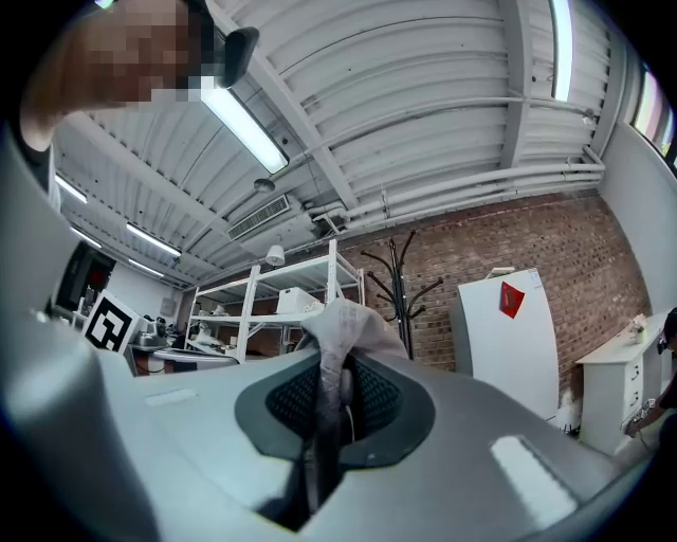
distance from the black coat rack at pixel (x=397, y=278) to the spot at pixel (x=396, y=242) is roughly 4 ft
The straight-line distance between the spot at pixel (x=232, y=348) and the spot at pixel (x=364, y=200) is 8 ft.
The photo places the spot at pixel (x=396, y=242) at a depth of 6 ft.
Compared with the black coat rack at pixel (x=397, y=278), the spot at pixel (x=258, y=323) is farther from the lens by 3 ft.
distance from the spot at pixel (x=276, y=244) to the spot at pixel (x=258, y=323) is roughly 4 ft
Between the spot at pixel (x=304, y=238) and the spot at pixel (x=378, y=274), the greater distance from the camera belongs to the spot at pixel (x=304, y=238).
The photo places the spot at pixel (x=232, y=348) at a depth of 5 ft.
